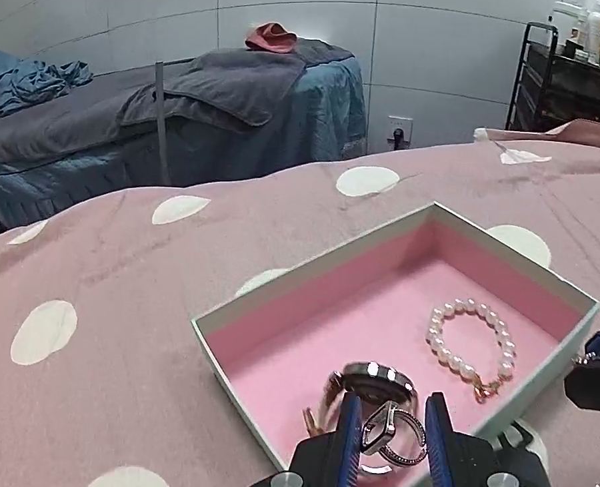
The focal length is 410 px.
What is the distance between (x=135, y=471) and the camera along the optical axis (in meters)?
0.189

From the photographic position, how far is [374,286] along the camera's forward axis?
300 mm

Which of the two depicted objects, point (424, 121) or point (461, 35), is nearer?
point (461, 35)

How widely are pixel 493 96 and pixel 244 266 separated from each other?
1227mm

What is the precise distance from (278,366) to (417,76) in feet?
4.191

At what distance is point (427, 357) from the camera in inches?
9.52

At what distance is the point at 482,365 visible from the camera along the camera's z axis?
0.228m

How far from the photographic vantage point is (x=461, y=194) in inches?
15.28

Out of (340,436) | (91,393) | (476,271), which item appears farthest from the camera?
(476,271)

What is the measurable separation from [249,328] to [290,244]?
4.56 inches

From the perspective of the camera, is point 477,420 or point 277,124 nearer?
point 477,420

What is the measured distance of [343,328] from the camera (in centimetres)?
27.0

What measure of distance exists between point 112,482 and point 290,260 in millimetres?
215

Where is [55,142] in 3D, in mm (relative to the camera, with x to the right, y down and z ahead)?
(-691, -295, 968)

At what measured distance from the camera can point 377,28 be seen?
48.64 inches

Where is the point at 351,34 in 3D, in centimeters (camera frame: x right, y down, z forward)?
(13.8, -72.1, 127.6)

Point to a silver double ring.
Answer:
[392, 437]

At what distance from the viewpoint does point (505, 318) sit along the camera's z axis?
256mm
